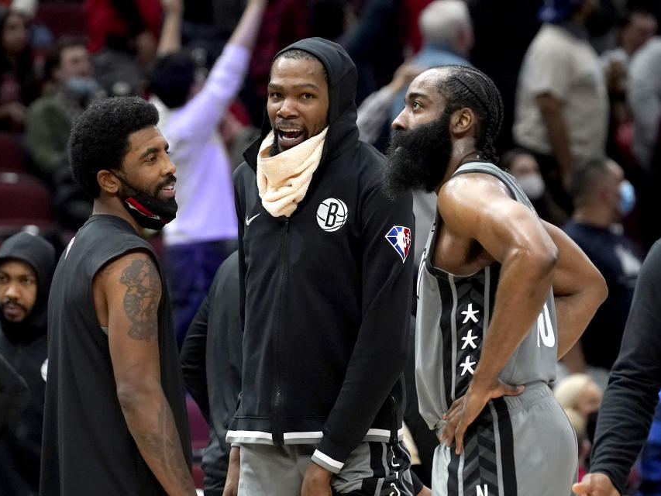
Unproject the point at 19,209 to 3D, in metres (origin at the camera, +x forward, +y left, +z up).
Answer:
(19.52, 2.49, 0.31)

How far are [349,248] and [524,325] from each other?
112cm

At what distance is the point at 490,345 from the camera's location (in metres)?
6.95

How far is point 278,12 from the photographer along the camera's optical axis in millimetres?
20688

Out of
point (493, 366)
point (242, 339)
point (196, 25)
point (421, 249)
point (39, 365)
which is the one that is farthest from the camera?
point (196, 25)

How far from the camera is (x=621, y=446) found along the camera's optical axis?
7930 mm

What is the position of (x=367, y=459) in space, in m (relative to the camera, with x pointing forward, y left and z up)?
(7.79, -0.12, -0.68)

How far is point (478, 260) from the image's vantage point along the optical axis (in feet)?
23.9

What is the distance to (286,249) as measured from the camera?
26.0 feet

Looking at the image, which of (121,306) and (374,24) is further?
(374,24)

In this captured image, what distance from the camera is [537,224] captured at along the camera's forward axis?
6.89m

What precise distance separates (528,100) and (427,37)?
365 centimetres

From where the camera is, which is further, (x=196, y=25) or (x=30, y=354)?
(x=196, y=25)

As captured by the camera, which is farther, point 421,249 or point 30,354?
point 421,249

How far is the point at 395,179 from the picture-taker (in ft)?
25.2

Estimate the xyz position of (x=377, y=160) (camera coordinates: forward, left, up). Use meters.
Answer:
(8.15, -0.16, 0.29)

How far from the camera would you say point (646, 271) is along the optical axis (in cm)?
797

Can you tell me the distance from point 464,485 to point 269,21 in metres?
14.0

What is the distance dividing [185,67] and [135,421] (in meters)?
8.25

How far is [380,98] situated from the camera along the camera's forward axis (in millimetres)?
14477

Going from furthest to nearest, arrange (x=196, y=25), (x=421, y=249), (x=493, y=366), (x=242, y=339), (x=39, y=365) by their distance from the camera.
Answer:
1. (x=196, y=25)
2. (x=421, y=249)
3. (x=39, y=365)
4. (x=242, y=339)
5. (x=493, y=366)

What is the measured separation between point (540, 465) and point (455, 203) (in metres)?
0.81

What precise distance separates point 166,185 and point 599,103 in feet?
37.5
